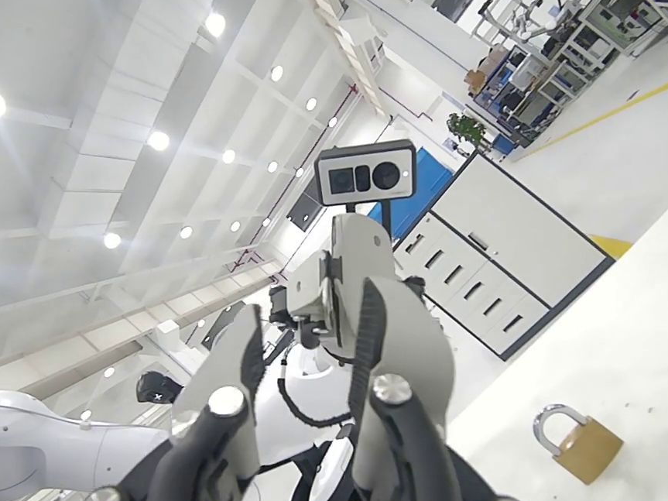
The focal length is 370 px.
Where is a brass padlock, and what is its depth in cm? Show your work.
Location: (585, 450)
Edges: (556, 461), (590, 416)
Span in the image = sqrt((590 - 556)**2 + (461 - 416)**2) = 56 px
Physical span ~ 4.3 cm
Distance from the camera = focal length * physical span / span in the image = 370 * 4.3 / 56 = 28.4 cm
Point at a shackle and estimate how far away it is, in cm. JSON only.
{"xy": [538, 427], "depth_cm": 28.7}
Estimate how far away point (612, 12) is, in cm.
341.3
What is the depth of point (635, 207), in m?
1.879
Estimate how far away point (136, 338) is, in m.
5.425
